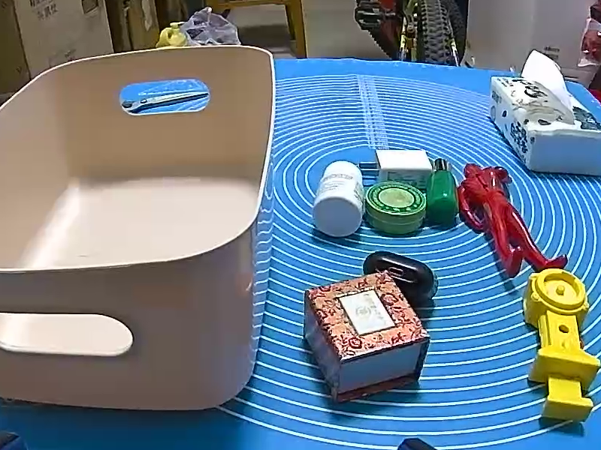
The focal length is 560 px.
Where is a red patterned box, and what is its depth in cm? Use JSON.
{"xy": [369, 340], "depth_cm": 29.0}
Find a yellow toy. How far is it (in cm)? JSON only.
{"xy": [557, 300], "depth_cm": 31.1}
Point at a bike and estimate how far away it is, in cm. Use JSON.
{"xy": [436, 32], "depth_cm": 84.9}
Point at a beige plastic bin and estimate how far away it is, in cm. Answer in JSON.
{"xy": [14, 253], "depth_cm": 40.3}
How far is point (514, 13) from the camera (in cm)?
136.7
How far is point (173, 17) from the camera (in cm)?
187.4
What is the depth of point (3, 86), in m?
1.019
